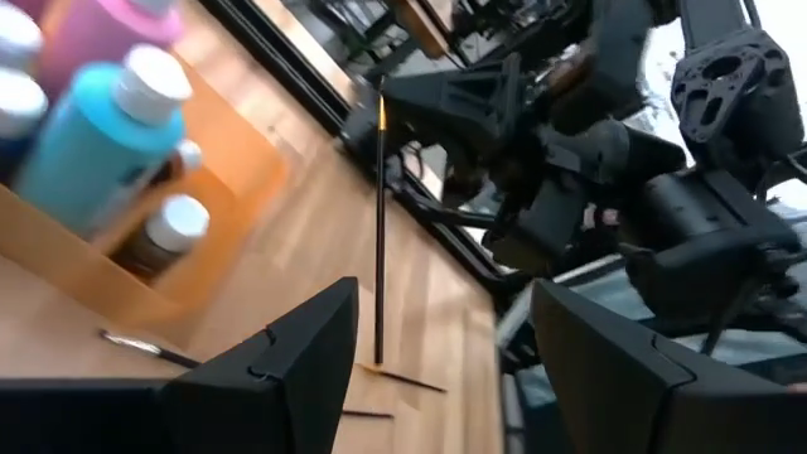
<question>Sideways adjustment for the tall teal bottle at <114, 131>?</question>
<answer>14.4cm left.</answer>
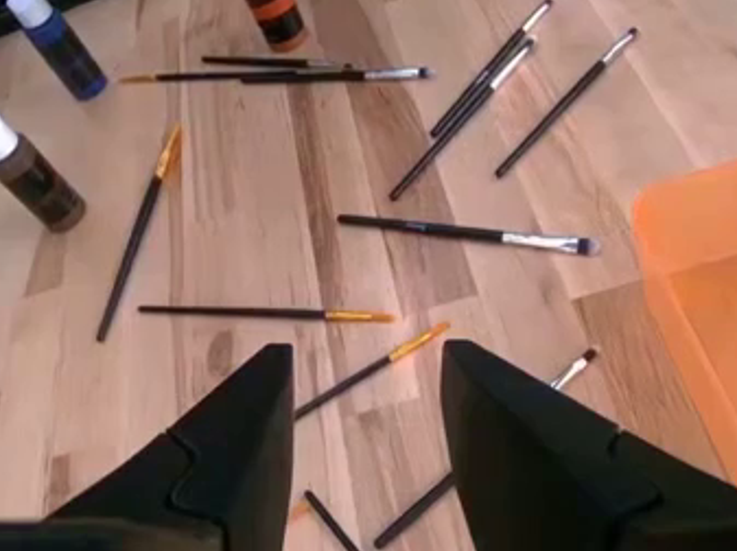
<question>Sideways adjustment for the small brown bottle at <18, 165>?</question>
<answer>20.5cm left.</answer>
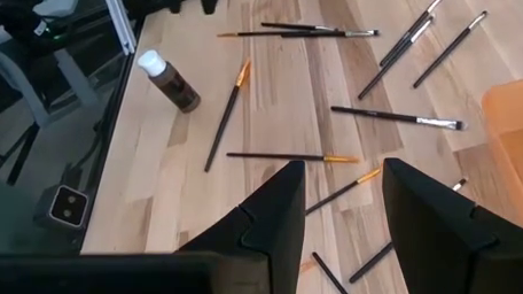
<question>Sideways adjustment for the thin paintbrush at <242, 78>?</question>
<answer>11.5cm left.</answer>
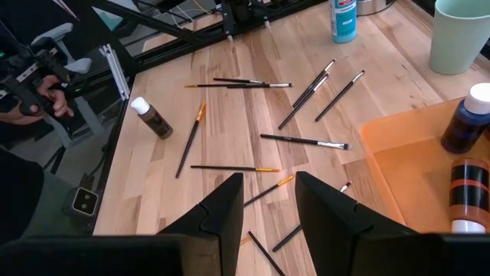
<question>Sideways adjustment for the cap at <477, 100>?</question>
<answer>23.3cm right.</answer>
